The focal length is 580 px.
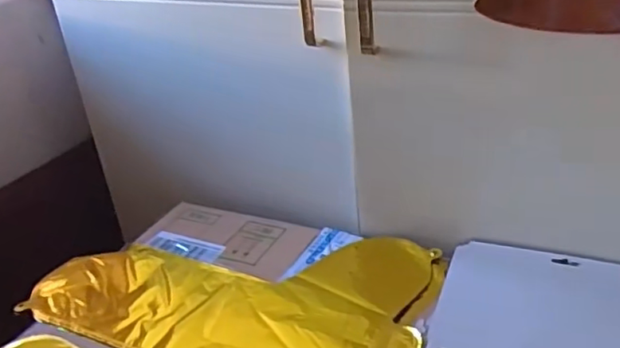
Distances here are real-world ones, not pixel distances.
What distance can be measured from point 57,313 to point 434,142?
0.449m

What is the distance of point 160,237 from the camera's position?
0.734 meters

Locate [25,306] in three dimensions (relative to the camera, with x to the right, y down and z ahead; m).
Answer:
(-0.308, 0.143, 0.641)

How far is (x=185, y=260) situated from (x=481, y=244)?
13.25 inches

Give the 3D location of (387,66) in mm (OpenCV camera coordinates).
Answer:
(82, -114, 600)

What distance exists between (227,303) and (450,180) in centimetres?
28.9

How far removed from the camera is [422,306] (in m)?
0.578

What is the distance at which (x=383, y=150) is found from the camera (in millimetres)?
641

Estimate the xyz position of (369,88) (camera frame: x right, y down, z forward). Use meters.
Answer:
(0.064, -0.092, 0.612)

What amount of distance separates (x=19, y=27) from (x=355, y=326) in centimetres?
87.6

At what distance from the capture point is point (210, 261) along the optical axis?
0.678 m

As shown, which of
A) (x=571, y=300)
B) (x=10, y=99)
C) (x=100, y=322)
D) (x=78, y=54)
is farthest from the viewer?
(x=10, y=99)

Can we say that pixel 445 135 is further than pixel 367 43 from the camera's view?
Yes

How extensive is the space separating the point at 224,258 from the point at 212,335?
0.129m

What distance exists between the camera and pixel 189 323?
1.942 feet

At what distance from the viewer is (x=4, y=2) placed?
3.328 feet

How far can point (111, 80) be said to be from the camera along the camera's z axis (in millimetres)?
951

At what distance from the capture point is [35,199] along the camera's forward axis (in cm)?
105.8

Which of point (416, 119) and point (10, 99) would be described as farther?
point (10, 99)

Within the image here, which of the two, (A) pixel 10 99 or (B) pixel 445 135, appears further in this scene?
(A) pixel 10 99

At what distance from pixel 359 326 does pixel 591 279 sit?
0.231 m

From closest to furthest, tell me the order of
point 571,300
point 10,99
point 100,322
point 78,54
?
point 571,300, point 100,322, point 78,54, point 10,99

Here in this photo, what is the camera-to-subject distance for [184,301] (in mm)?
622
